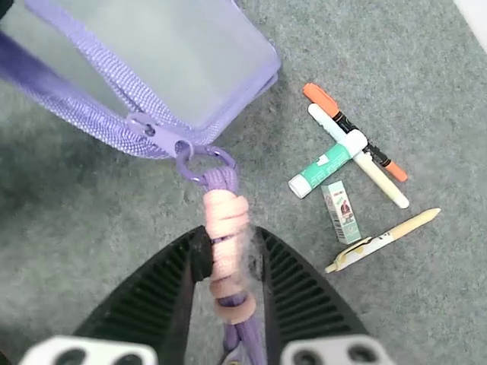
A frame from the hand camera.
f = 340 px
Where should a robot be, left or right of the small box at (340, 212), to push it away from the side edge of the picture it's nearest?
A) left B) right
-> B) right
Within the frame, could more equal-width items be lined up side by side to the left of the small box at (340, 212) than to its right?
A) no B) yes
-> B) yes
